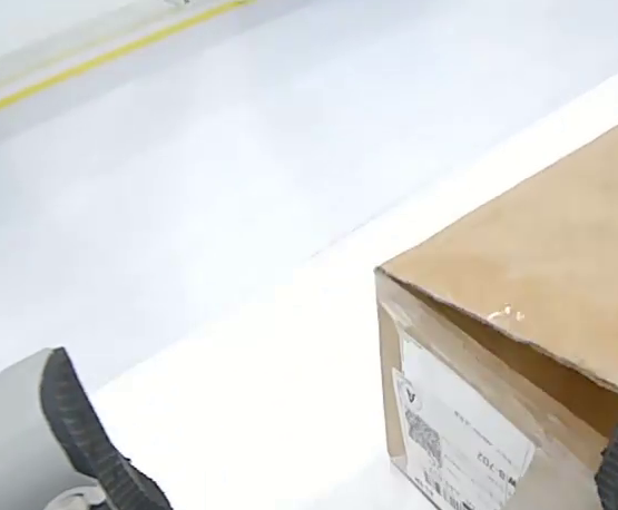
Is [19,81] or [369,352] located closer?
[369,352]

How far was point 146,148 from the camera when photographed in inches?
80.35

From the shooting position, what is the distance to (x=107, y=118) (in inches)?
88.77

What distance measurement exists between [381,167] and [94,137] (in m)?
1.11

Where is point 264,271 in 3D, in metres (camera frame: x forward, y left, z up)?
(1.485, 0.119, -0.045)

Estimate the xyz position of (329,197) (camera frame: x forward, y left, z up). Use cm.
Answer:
(167.4, -6.2, 16.8)

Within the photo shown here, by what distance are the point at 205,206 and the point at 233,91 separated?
71.0 centimetres

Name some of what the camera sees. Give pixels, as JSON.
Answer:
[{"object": "shipping label", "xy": [449, 449]}]

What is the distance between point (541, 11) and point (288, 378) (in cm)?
253.6

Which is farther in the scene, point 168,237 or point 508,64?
point 508,64

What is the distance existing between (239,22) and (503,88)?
135.7cm

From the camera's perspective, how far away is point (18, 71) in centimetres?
267.7

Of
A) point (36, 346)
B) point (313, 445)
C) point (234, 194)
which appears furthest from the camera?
point (234, 194)

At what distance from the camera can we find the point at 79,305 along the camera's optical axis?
1486 millimetres

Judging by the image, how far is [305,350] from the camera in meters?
0.40

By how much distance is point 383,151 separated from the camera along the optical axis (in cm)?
181.3

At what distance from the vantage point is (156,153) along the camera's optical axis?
2008mm

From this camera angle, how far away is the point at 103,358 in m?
1.33
